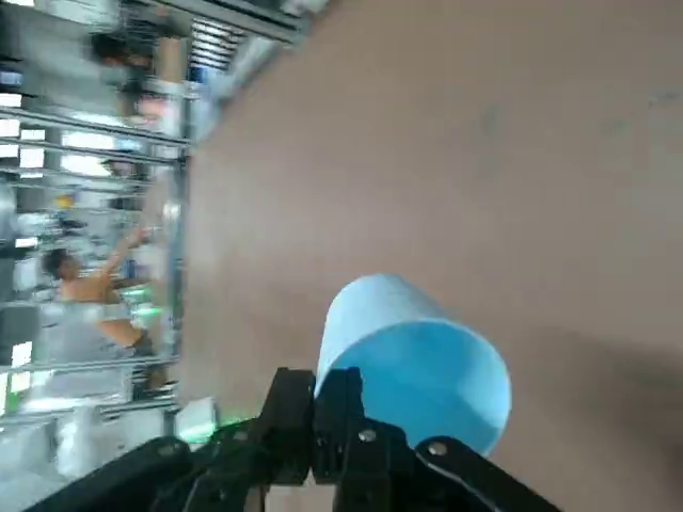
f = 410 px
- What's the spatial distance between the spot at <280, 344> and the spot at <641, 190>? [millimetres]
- about 678 mm
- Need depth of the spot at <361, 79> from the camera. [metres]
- about 0.592 m
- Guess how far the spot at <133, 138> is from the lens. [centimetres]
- about 172.0 cm
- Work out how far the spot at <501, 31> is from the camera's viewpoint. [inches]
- about 15.0 in
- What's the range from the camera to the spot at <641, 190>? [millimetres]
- about 274 mm
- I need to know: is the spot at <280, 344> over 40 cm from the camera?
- yep
